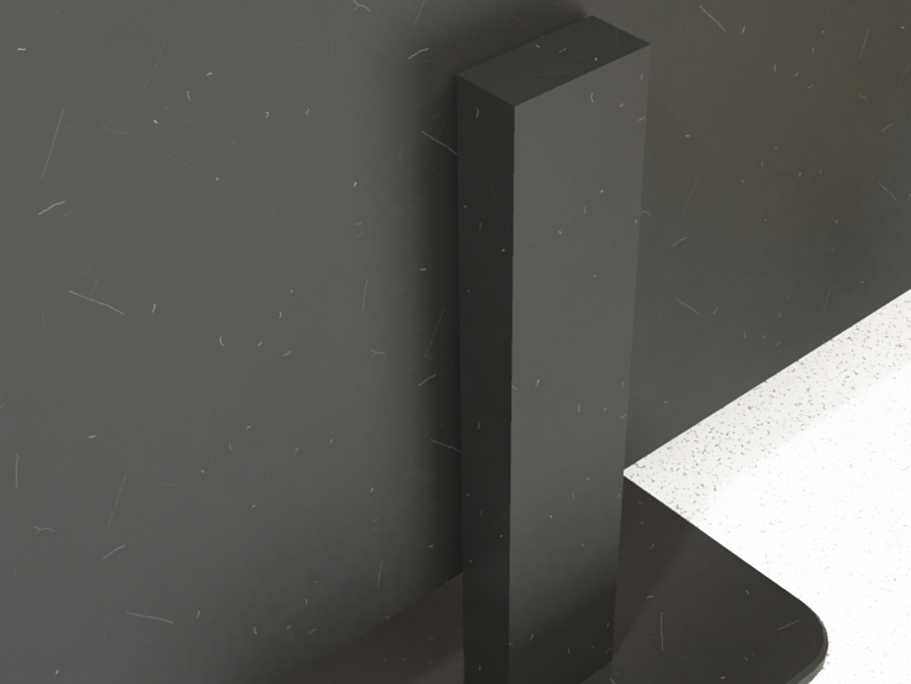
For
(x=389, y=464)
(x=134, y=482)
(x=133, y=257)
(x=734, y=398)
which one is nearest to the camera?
(x=133, y=257)

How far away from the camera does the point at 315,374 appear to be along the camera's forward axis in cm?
52.9

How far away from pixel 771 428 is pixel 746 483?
0.041 metres

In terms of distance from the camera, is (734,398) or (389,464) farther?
(734,398)

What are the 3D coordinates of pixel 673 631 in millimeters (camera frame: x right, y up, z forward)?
(87, -116, 697)

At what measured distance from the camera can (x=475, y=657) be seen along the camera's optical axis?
65.1cm

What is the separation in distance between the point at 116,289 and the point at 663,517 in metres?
0.351

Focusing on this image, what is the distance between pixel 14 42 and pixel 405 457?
0.222 meters

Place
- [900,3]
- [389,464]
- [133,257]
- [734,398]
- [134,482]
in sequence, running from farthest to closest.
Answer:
1. [734,398]
2. [900,3]
3. [389,464]
4. [134,482]
5. [133,257]

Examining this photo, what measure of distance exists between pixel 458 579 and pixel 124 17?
0.357m

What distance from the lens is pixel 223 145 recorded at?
0.462 meters

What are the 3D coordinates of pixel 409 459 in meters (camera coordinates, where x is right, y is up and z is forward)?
(-0.015, -0.039, 0.580)

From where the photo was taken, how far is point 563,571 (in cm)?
62.8

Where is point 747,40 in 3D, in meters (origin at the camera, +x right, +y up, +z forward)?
(0.100, 0.103, 0.598)

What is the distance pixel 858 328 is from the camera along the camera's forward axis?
86.9 cm

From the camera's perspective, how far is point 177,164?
45.4 centimetres

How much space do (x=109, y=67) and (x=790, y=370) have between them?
1.612 ft

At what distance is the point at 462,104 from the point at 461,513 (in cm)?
16.7

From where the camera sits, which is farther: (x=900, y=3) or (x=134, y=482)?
(x=900, y=3)

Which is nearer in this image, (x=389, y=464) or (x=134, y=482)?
(x=134, y=482)

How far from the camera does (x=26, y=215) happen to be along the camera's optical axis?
42.9 cm

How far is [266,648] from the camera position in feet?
1.890

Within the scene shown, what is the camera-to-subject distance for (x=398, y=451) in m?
0.574
